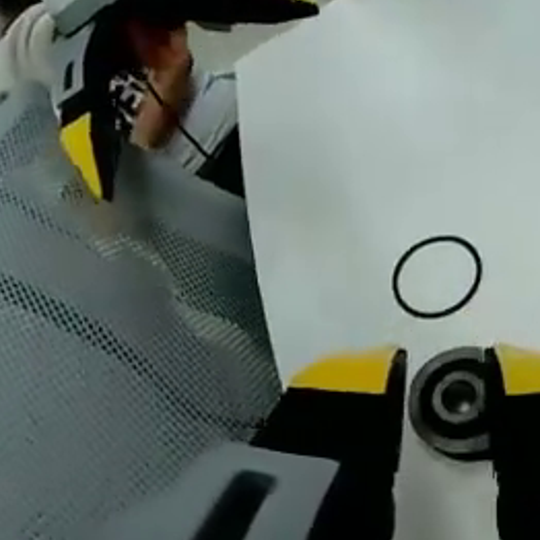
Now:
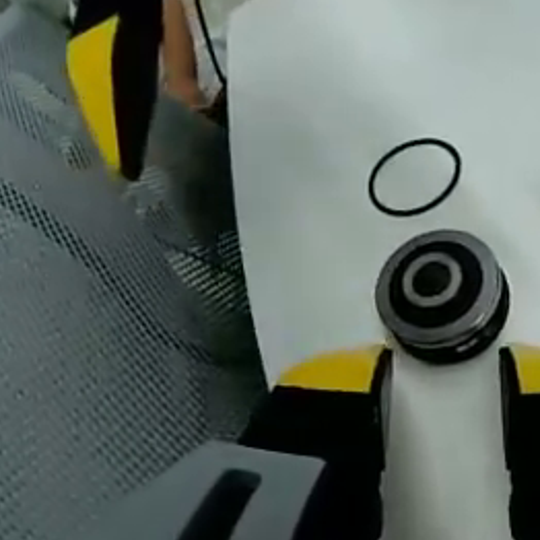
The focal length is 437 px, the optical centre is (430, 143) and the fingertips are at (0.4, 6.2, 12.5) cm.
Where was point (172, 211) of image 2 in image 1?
[197, 297]
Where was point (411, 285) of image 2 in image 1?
[440, 401]
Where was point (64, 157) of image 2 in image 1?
[83, 248]
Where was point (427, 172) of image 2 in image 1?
[449, 272]
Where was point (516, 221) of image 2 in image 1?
[537, 325]
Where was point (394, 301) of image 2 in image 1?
[424, 413]
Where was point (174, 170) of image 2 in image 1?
[193, 253]
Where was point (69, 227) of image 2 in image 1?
[98, 323]
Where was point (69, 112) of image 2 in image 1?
[82, 201]
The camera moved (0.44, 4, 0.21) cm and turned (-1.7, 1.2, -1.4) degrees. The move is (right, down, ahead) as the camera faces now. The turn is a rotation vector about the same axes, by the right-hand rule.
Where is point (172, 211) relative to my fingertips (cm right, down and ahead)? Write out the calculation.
In image 1: (197, 297)
Lens distortion: too large to triangulate
Depth: about 21.6 cm
Right of the camera: about -14.8 cm
Down from the camera: about 3.8 cm
From the fingertips = (right, down, depth) - fingertips = (-14.8, 3.8, 21.6) - (0.4, 6.2, 12.5) = (-15.2, -2.4, 9.1) cm
Between the fingers? no
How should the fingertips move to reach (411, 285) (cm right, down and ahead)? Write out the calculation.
In image 1: (440, 401)
Lens distortion: too large to triangulate
Depth: about 13.1 cm
Right of the camera = (x - centre x) * depth / focal length = (411 - 430) * 13.1 / 437 = -0.6 cm
Down from the camera = (y - centre y) * depth / focal length = (285 - 143) * 13.1 / 437 = 4.3 cm
From the fingertips = (right, down, depth) - fingertips = (-0.6, 4.3, 13.1) - (0.4, 6.2, 12.5) = (-1.0, -1.9, 0.6) cm
Between the fingers? maybe
